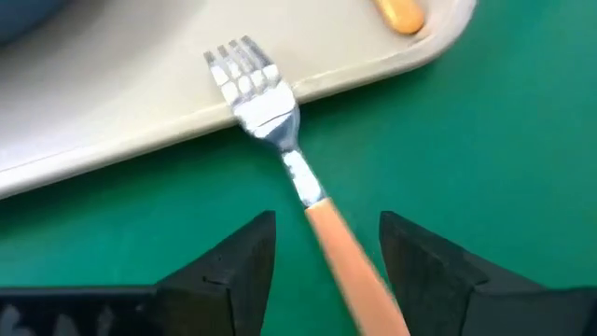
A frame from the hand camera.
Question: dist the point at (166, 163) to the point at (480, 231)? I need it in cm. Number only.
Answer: 17.4

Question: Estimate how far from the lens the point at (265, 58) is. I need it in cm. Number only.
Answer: 15.9

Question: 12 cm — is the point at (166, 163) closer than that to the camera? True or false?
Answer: False.

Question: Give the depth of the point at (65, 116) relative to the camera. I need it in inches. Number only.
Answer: 6.3

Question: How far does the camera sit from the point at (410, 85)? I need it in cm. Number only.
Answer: 17.7

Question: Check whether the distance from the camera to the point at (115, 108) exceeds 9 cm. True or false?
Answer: True.

